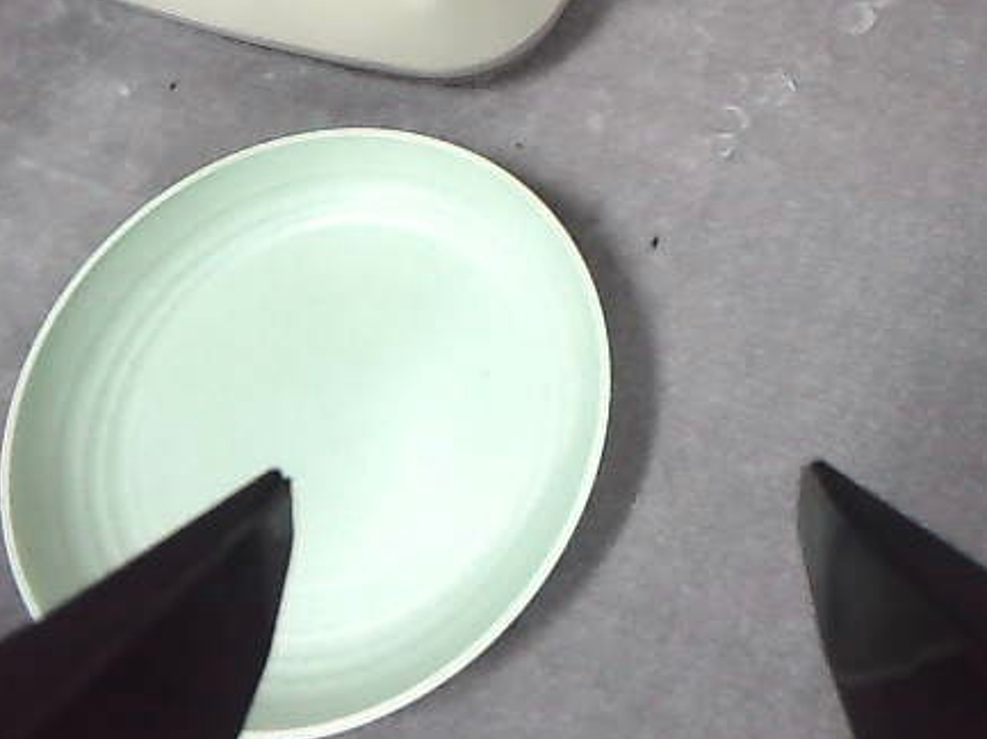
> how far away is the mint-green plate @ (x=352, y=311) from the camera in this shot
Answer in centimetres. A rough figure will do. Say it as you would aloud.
thirty-six centimetres
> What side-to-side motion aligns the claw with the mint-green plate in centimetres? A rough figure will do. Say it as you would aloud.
seven centimetres left
